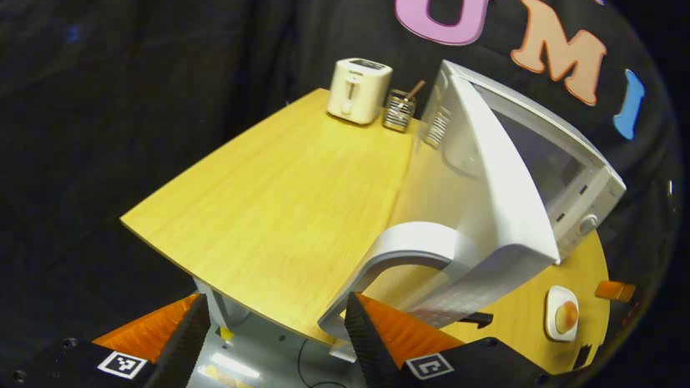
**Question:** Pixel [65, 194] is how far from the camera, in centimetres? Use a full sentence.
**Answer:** The estimated depth of pixel [65, 194] from the camera is 26.6 cm.

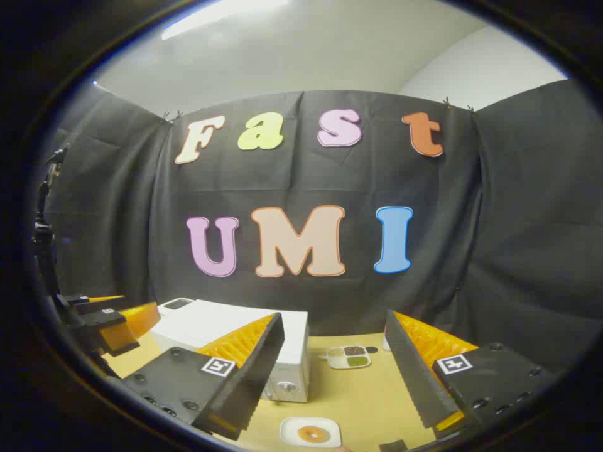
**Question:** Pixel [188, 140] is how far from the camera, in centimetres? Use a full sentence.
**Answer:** The estimated depth of pixel [188, 140] from the camera is 82.6 cm.

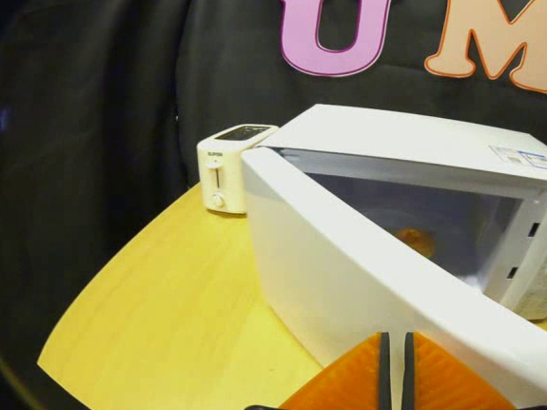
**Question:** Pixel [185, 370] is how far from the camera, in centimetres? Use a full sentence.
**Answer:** The estimated depth of pixel [185, 370] from the camera is 31.7 cm.

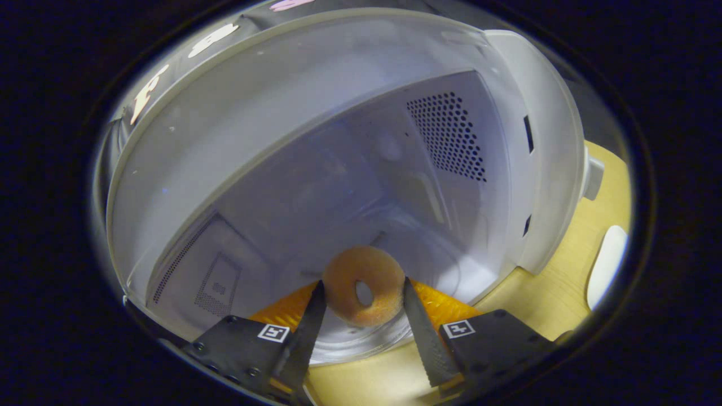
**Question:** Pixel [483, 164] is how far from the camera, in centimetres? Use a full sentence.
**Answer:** The estimated depth of pixel [483, 164] from the camera is 8.0 cm.

